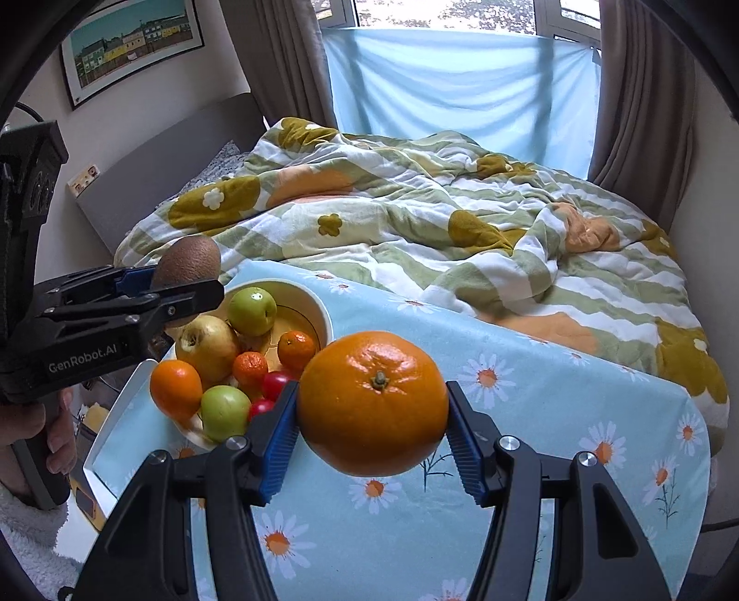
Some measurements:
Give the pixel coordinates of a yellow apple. x=208, y=345
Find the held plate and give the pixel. not found
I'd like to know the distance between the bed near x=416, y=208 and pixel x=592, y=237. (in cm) 49.3
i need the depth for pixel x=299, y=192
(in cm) 78.1
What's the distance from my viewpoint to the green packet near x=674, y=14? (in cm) not in view
